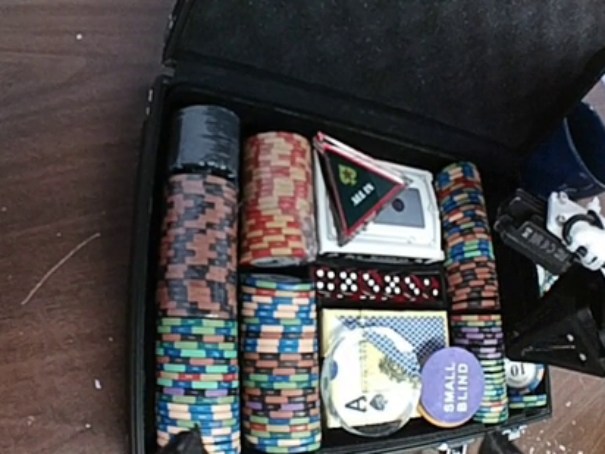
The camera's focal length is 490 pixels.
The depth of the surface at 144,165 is 9.3 in.
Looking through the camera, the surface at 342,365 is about 10.1 in away.
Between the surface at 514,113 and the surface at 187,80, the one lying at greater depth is the surface at 514,113.
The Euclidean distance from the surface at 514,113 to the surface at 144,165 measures 10.7 in.
